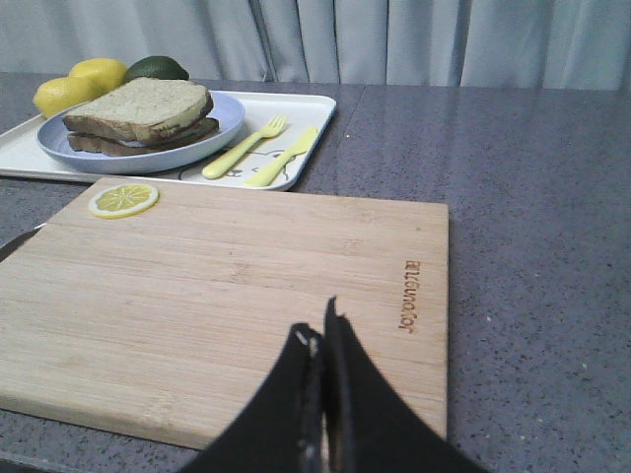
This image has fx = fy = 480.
(1) Is the surface at column 150, row 374 nearer the camera than the surface at column 390, row 445, or is it the reverse?
Solution: The surface at column 390, row 445
(2) Is the surface at column 53, row 154 nearer the camera than the surface at column 310, row 106, or is it the reverse?
Solution: The surface at column 53, row 154
(3) Is the surface at column 181, row 449 nearer the camera than the surface at column 21, row 94, or is it the reverse?
Solution: The surface at column 181, row 449
(4) Report the depth value at the surface at column 518, row 33.
Solution: 66.0 cm
(5) Find the distance between the surface at column 21, row 94 and the surface at column 310, row 106.
Solution: 45.6 cm
(6) how far is it the surface at column 181, row 449 to the surface at column 150, row 374
Solution: 4.5 cm
